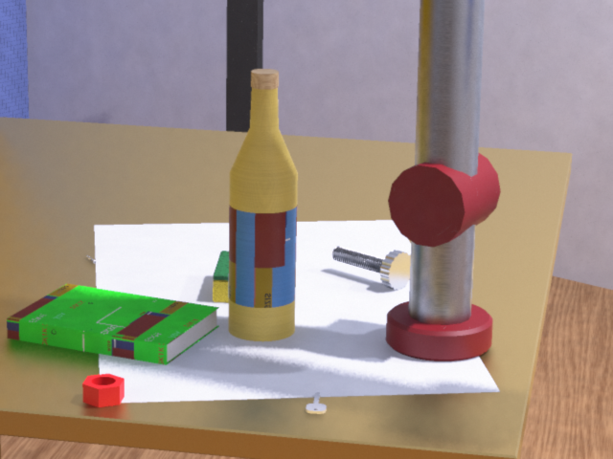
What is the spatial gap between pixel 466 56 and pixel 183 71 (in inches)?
147.42

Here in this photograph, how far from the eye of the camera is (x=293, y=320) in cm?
202.3

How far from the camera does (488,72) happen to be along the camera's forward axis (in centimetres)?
489.0

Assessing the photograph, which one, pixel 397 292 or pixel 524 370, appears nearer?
pixel 524 370

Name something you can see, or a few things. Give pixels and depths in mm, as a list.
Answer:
- bolt (386, 268): 2164 mm
- nut (103, 390): 1806 mm

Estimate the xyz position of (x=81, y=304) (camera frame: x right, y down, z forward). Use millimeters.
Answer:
(-257, 86, 2039)

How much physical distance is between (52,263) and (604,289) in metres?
2.783

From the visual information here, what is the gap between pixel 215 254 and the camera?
230.8 cm

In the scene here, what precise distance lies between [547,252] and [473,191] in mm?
456

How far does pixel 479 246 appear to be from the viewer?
7.769ft

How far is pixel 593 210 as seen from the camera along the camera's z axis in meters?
4.783

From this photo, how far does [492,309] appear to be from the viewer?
2.125m

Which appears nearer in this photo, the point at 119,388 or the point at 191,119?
the point at 119,388

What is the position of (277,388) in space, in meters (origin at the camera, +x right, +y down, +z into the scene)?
(-0.031, 0.167, 1.868)

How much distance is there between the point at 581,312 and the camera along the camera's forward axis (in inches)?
181.90

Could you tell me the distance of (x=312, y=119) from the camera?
17.385ft

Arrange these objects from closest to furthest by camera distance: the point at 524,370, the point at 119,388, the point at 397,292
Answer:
the point at 119,388 → the point at 524,370 → the point at 397,292

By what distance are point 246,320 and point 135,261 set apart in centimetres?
32.0
